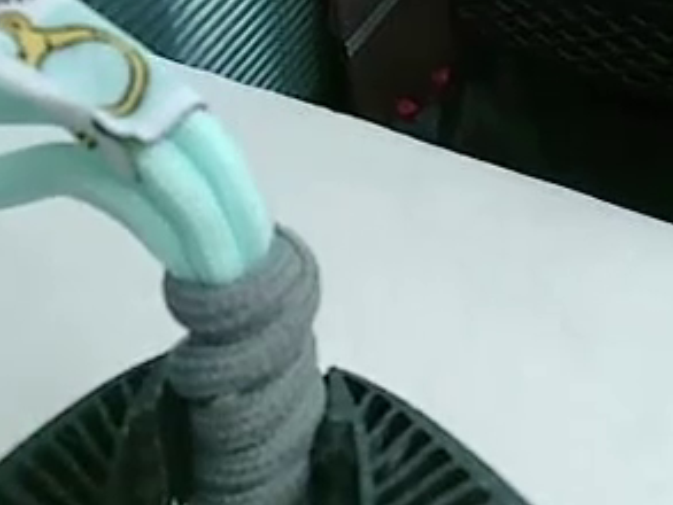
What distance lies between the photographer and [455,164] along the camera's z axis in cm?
57.3

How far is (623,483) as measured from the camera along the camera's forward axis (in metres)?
0.445

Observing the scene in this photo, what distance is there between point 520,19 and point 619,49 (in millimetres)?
74

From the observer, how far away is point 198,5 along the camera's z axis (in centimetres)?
117.5

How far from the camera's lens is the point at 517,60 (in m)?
0.758

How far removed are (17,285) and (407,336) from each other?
0.202 metres

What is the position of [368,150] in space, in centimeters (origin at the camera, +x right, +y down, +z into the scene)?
(1.8, -5.8, 58.2)

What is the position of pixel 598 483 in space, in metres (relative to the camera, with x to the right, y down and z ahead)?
(0.111, 0.098, 0.445)

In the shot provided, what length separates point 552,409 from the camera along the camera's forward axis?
0.469 m

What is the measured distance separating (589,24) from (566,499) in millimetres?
381

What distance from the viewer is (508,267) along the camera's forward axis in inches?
20.59

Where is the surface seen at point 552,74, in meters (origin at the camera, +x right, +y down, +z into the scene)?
(0.155, -0.128, 0.746)

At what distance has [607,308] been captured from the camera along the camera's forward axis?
1.656 feet

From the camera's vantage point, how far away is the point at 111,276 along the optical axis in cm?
53.0

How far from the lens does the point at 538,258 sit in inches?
20.70
